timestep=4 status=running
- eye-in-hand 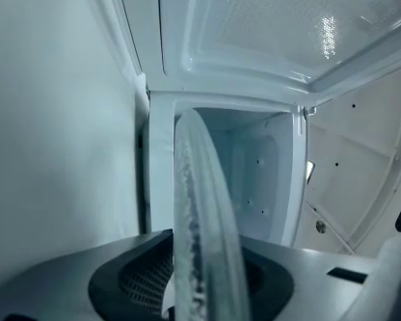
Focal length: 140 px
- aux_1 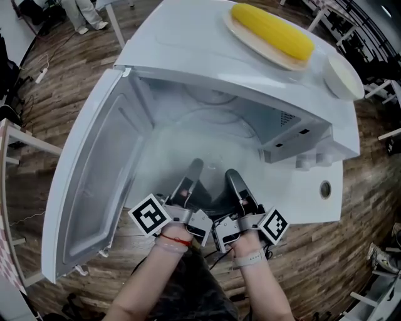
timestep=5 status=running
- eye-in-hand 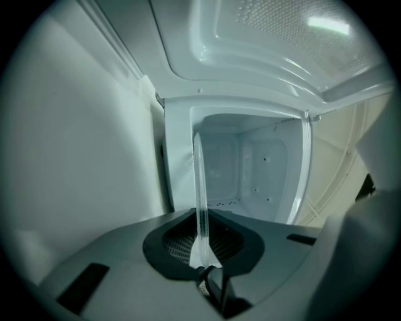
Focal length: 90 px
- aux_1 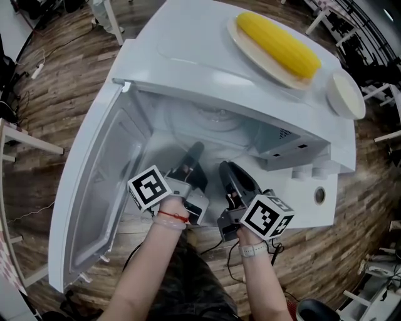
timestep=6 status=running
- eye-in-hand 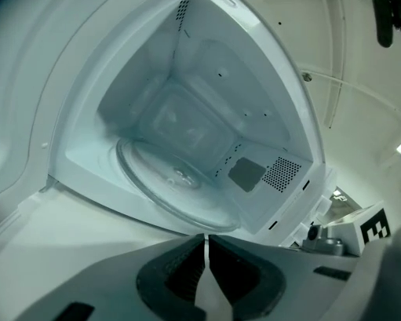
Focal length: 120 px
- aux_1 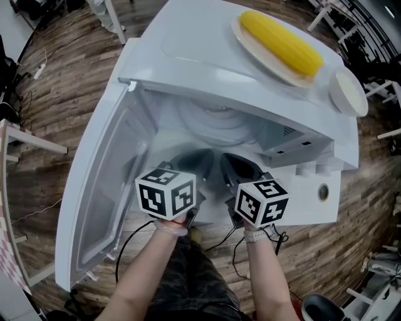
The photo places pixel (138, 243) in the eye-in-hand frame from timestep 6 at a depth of 10 cm.
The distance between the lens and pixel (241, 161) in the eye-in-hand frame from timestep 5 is 35 cm.
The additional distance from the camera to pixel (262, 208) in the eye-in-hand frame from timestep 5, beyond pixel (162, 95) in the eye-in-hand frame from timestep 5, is 15 cm.
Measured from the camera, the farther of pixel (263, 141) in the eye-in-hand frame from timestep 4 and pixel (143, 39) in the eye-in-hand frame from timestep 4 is pixel (263, 141) in the eye-in-hand frame from timestep 4.
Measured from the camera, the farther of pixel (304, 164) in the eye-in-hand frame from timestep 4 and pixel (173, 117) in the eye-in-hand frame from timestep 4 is pixel (304, 164) in the eye-in-hand frame from timestep 4.
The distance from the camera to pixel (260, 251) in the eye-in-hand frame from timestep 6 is 6 cm.
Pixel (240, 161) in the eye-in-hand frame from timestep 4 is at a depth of 40 cm.
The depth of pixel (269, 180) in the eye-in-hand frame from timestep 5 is 22 cm.
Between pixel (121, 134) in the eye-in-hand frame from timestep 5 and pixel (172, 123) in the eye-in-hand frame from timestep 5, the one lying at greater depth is pixel (172, 123) in the eye-in-hand frame from timestep 5.
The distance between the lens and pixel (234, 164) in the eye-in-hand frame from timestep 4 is 42 cm.
